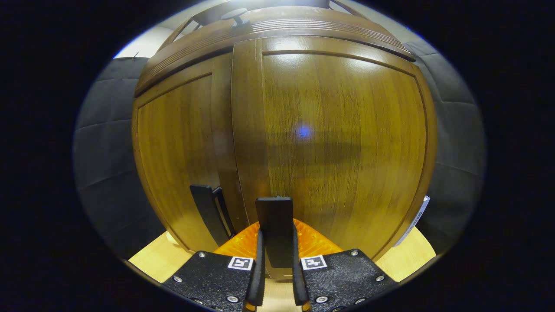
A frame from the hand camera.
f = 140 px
Tell me how far it is between the surface at column 323, row 199 and the surface at column 365, row 121. 12 cm
Give the depth of the surface at column 308, row 156 relative to the camera. 15 cm
10 cm — is the surface at column 282, row 163 closer than that to the camera? Write 1 for yes and 0 for no. 0
Tell me the distance from the viewpoint to the surface at column 365, row 121. 13 cm
